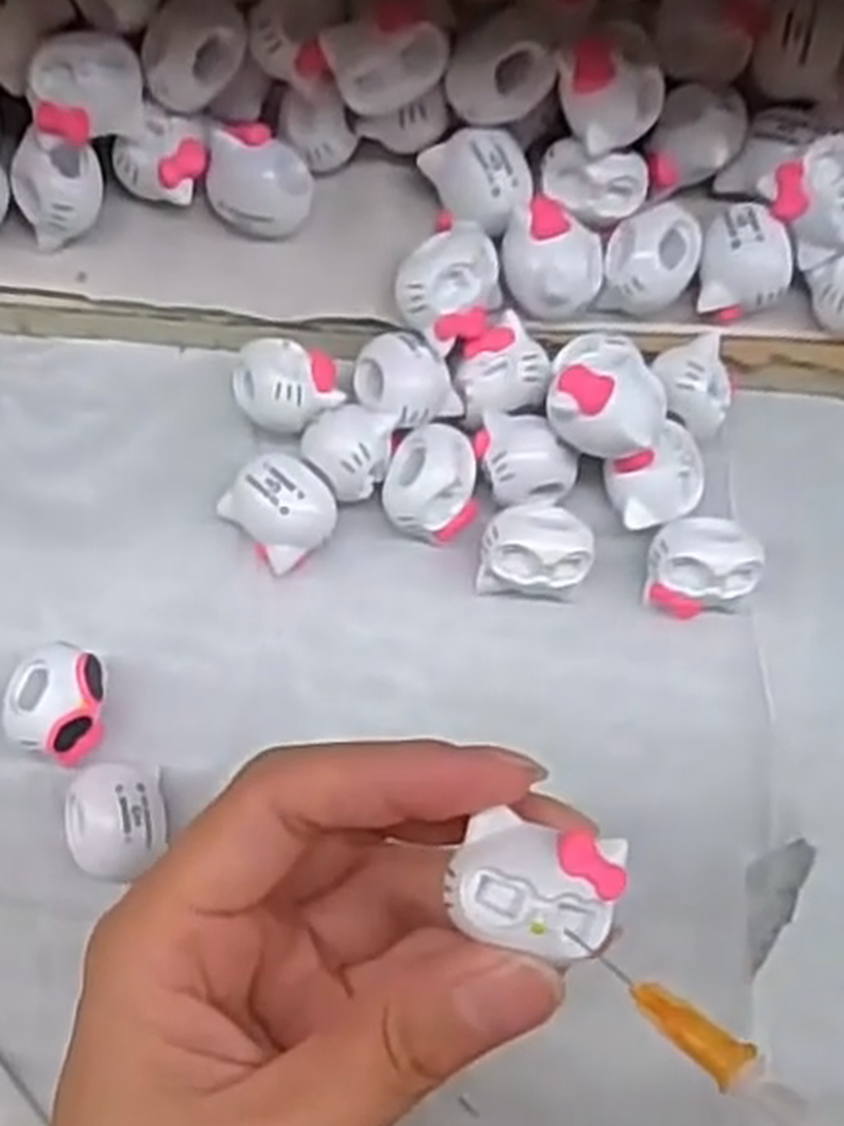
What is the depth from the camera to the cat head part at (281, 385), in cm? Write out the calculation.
Edge pixels: (232, 389), (344, 390)
Actual size parallel to the image plane ~ 2.7 cm
Size in the image = sqrt((344 - 232)**2 + (390 - 389)**2) = 112 px
Focal length ~ 1180 px
Distance from the camera = focal length * actual size / size in the image = 1180 * 2.7 / 112 = 28.4 cm
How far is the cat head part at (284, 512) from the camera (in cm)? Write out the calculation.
Edge pixels: (243, 465), (319, 547)
Actual size parallel to the image plane ~ 2.6 cm
Size in the image = sqrt((319 - 243)**2 + (547 - 465)**2) = 112 px
Distance from the camera = focal length * actual size / size in the image = 1180 * 2.6 / 112 = 27.4 cm
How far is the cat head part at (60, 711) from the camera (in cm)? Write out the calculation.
Edge pixels: (62, 643), (62, 764)
Actual size parallel to the image plane ~ 2.7 cm
Size in the image = 764 - 643 = 121 px
Distance from the camera = focal length * actual size / size in the image = 1180 * 2.7 / 121 = 26.3 cm
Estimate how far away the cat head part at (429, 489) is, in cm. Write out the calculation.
Edge pixels: (437, 421), (437, 542)
Actual size parallel to the image plane ~ 2.8 cm
Size in the image = 542 - 421 = 121 px
Distance from the camera = focal length * actual size / size in the image = 1180 * 2.8 / 121 = 27.3 cm
